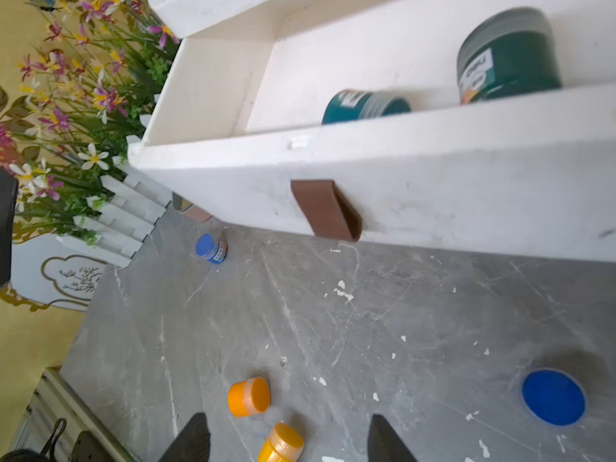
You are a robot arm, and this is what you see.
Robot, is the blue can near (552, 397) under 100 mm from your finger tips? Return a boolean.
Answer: False
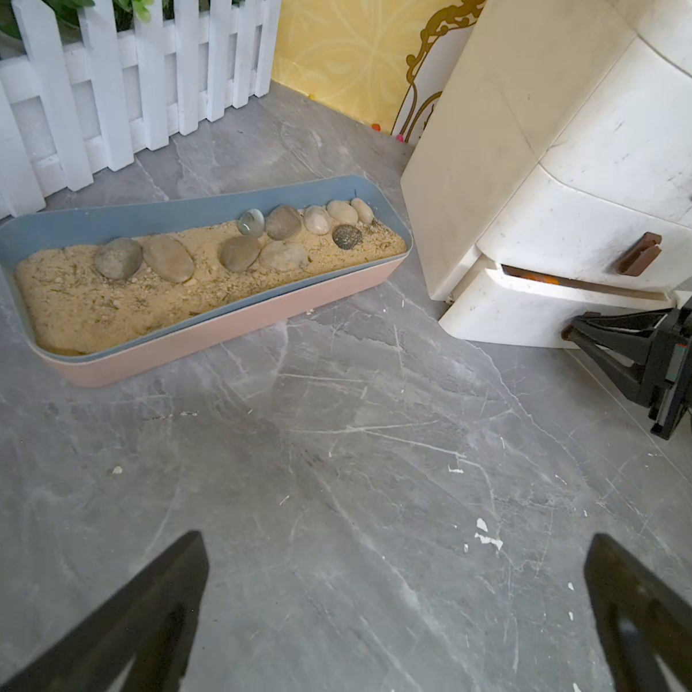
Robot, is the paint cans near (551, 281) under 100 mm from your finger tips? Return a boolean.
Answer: False
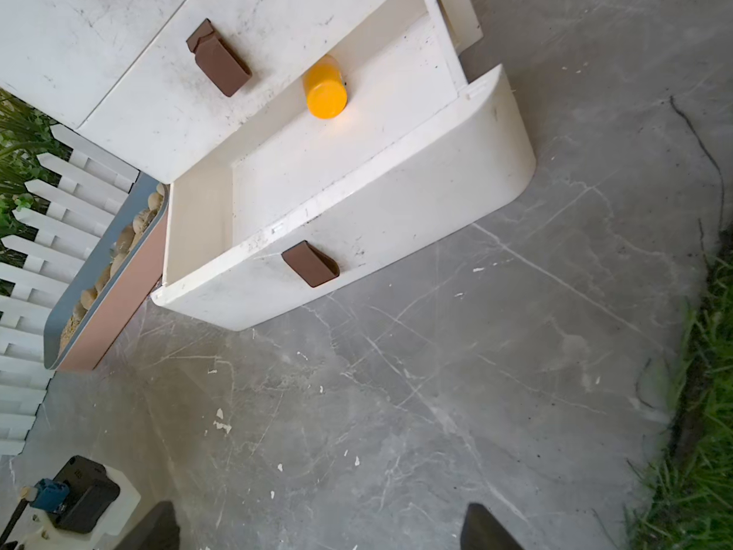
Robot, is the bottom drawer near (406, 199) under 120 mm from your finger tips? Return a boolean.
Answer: False
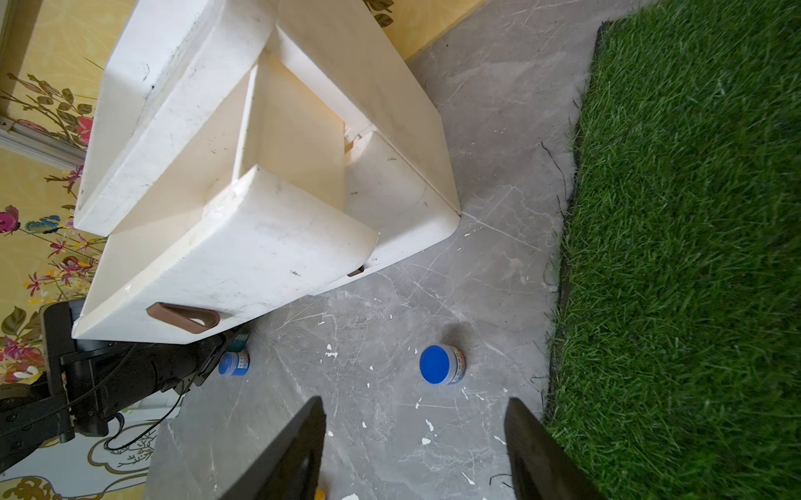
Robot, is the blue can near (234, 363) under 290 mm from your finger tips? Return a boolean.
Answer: False
